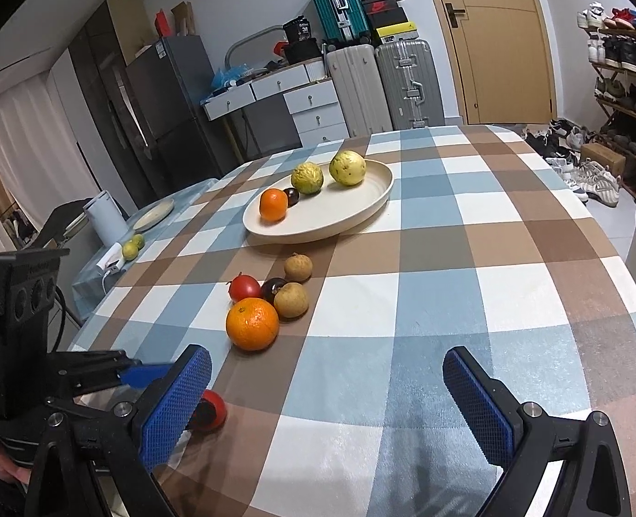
please estimate depth for the suitcases located at (364, 89)
Options: 7635 millimeters | 4472 millimeters | 1534 millimeters | 2620 millimeters
1534 millimeters

Say whether the surface at (542, 194) sits closer to the lens than the surface at (350, 422) does.
Options: No | Yes
No

Which would the camera see as farther away: the surface at (265, 40) or the surface at (144, 292)?
Options: the surface at (144, 292) | the surface at (265, 40)
the surface at (265, 40)

Find the depth of the surface at (373, 336).
Options: 189 millimeters | 407 millimeters | 876 millimeters
189 millimeters

Estimate depth: the surface at (324, 178).
Options: 115 millimeters | 60 millimeters | 220 millimeters | 420 millimeters
420 millimeters

